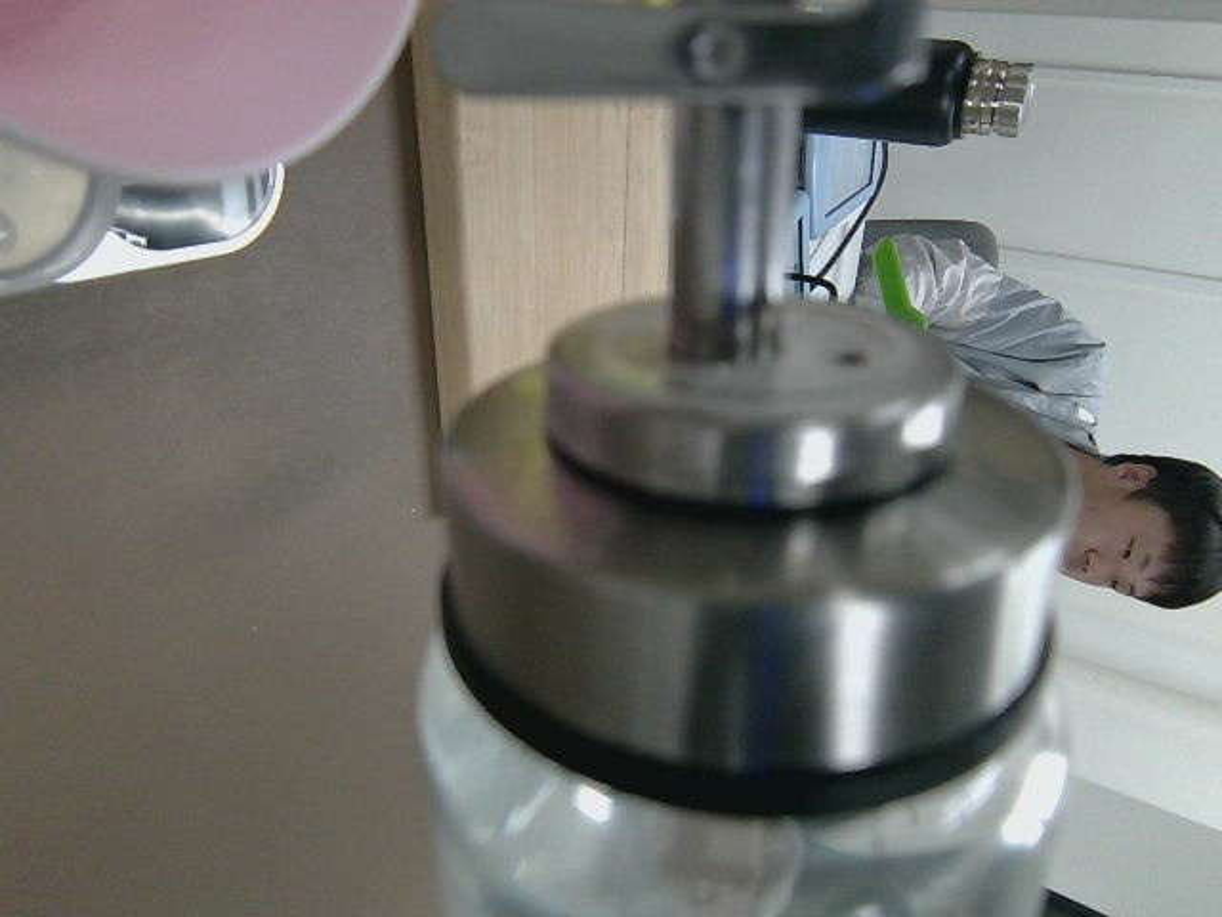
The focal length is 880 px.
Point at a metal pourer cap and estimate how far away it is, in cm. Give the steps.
Pixel: (999, 86)
Opposite edges: (966, 95), (1030, 103)
Size in the image = sqrt((1030 - 966)^2 + (103 - 95)^2) = 64 px
Physical size: about 4.2 cm
Depth = focal length * physical size / size in the image = 880 * 4.2 / 64 = 57.8 cm
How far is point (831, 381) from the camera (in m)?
0.192
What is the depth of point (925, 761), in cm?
20.0
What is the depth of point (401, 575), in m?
0.336
